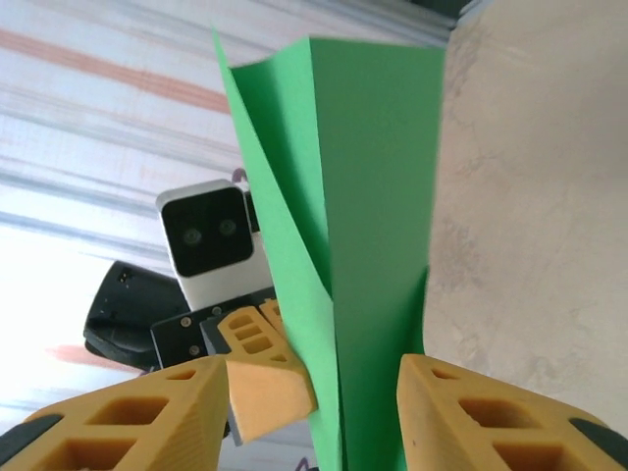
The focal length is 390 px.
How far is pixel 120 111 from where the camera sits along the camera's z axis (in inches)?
26.29

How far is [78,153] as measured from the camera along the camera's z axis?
2.187 feet

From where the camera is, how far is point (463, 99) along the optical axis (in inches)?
23.50

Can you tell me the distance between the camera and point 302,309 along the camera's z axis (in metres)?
0.121

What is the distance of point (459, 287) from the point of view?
0.495 m

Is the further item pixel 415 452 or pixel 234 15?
pixel 234 15

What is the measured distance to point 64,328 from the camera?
702 mm

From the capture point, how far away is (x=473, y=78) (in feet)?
1.909

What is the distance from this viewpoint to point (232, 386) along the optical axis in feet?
0.462

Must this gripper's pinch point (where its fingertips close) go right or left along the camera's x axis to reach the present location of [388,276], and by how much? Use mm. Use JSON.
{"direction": "right", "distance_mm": 20}

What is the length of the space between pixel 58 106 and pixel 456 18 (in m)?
0.715

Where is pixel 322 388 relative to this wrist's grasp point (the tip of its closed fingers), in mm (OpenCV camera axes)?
(3, 16, 30)

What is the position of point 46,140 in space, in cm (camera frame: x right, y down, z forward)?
(-45.4, -15.8, 65.6)

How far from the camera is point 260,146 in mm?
112

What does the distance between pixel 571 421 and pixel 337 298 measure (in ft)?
0.174

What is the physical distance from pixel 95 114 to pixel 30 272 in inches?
11.92

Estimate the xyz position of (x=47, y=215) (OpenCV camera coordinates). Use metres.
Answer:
(-0.464, -0.031, 0.673)

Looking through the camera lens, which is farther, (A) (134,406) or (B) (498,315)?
(B) (498,315)

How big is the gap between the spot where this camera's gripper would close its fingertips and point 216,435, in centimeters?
2.6

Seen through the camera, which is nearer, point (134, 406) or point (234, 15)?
point (134, 406)

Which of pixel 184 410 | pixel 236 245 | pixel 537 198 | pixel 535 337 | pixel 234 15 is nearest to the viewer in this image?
pixel 184 410

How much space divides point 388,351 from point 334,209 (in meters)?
0.047

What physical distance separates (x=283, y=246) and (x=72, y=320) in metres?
0.739

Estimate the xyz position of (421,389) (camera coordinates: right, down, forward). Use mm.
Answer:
(22, 31, 77)

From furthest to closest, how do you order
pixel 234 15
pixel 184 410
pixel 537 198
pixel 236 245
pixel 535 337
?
pixel 234 15 > pixel 537 198 > pixel 535 337 > pixel 236 245 > pixel 184 410

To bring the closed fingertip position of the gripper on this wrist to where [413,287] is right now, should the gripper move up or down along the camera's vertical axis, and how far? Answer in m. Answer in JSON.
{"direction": "up", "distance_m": 0.019}

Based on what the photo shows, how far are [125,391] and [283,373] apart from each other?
0.069m
